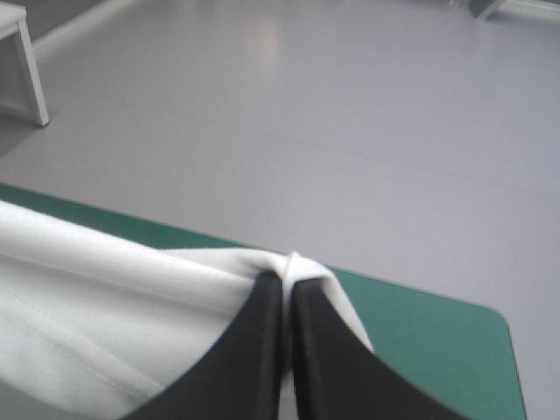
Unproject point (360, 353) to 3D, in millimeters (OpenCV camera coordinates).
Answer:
(15, 30, 80)

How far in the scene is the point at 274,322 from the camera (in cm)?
9.5

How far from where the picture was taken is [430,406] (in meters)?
0.062

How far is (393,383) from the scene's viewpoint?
0.069m

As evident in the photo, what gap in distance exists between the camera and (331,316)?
3.67 inches

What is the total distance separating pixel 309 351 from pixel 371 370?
0.012 metres

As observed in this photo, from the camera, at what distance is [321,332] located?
0.282 feet

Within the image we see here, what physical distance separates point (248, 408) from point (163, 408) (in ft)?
0.040

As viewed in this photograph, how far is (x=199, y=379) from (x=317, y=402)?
2.0cm

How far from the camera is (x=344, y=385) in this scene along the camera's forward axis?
0.068 m

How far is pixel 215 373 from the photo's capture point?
73 mm

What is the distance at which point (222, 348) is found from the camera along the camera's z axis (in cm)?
8.2

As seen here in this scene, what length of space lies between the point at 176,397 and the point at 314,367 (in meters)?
0.024

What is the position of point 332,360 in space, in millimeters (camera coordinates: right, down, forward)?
(10, 30, 77)

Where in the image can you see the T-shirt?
(97, 306)
